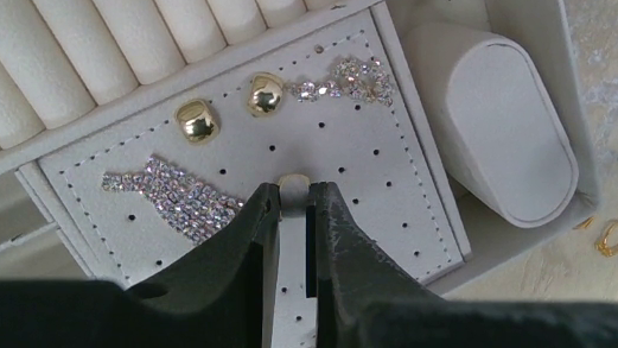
**What's the depth of the white watch pillow at (495, 120) in this frame? Report lengths in mm.**
159mm

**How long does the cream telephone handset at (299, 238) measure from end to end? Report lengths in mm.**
The camera can't see the cream telephone handset from here.

